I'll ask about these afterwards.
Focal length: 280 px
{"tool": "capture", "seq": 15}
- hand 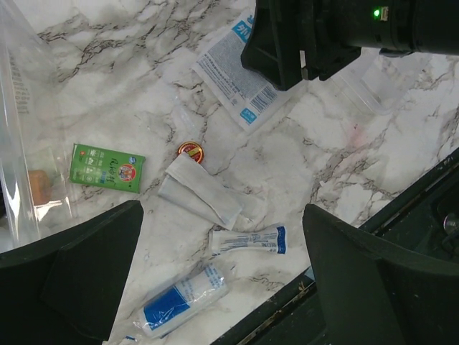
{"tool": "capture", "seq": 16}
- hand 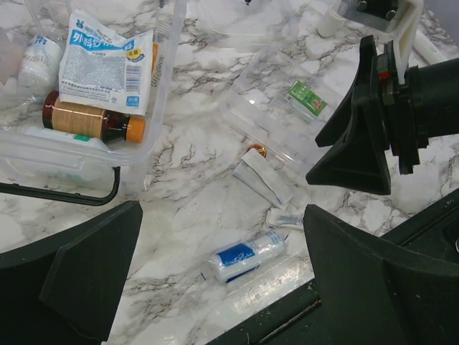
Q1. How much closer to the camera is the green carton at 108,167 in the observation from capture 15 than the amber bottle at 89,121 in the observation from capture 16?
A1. 1.9 inches

